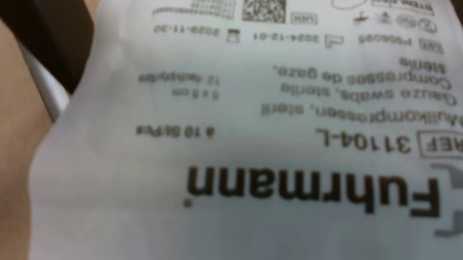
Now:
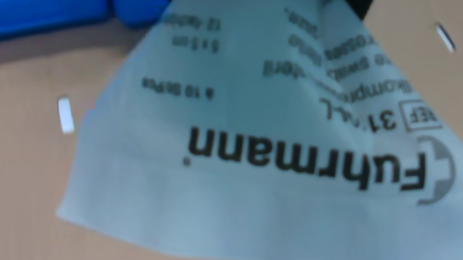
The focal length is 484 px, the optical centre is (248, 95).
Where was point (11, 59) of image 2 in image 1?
out of view
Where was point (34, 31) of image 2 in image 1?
out of view
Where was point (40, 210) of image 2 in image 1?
out of view
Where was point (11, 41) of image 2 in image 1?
out of view
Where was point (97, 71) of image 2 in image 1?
out of view
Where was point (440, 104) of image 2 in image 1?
out of view
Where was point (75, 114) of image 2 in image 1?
out of view
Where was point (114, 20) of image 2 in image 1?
out of view
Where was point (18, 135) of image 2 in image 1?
out of view
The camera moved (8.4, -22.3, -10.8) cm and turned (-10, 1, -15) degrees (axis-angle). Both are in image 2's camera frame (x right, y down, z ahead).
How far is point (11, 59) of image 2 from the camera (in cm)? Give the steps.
Match in image 1: out of view, so can't triangulate
Depth by eye ≈ 35.0 cm
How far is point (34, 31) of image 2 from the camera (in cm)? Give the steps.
Match in image 1: out of view, so can't triangulate
Depth by eye ≈ 36.2 cm
